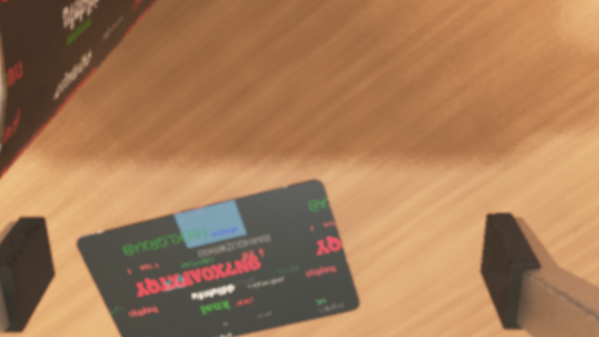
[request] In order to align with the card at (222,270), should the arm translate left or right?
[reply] left
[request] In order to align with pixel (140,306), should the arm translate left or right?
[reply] left
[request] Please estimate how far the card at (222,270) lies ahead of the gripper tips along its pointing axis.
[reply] 4.8 centimeters
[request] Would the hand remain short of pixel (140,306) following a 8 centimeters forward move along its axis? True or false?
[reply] false
